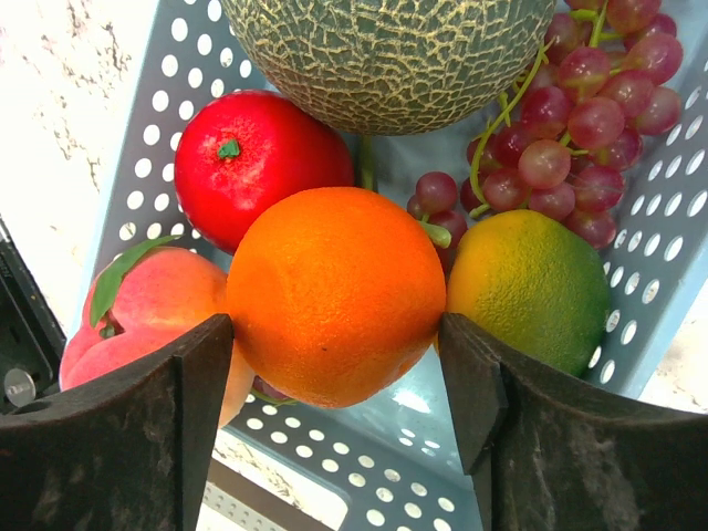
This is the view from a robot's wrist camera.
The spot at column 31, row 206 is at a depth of 30.6 cm.
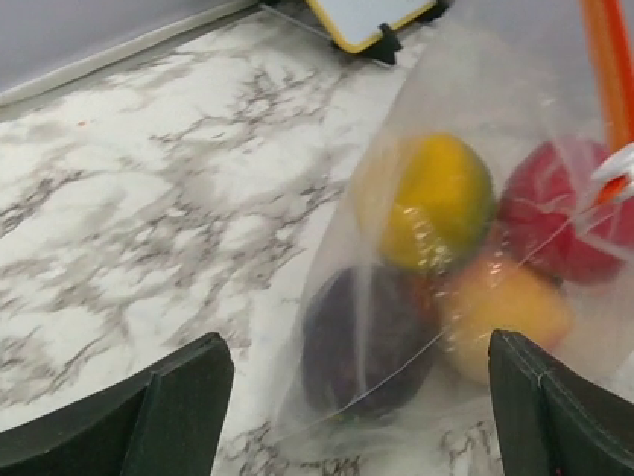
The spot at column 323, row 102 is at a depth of 54.9 cm.
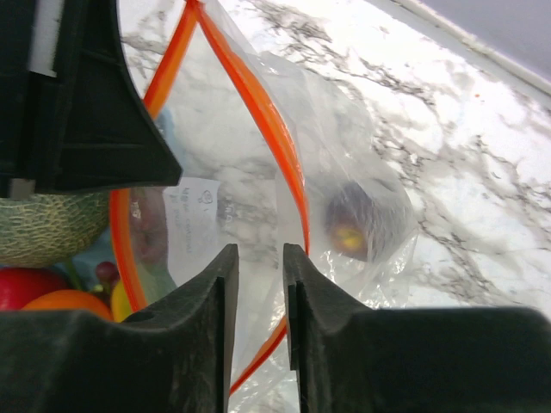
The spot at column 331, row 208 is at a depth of 35.7 cm.
